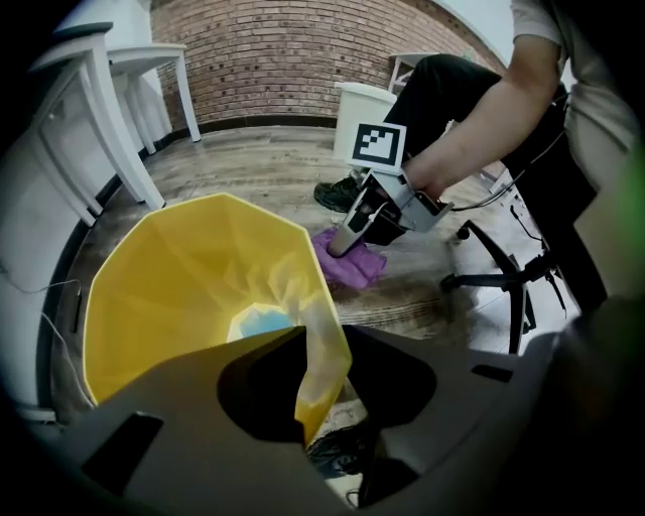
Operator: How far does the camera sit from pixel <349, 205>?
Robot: Approx. 51.5 cm.
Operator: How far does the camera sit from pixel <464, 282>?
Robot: Approx. 37.5 cm.
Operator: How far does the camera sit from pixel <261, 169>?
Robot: Approx. 64.4 cm.
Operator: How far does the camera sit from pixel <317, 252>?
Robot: Approx. 22.2 cm.
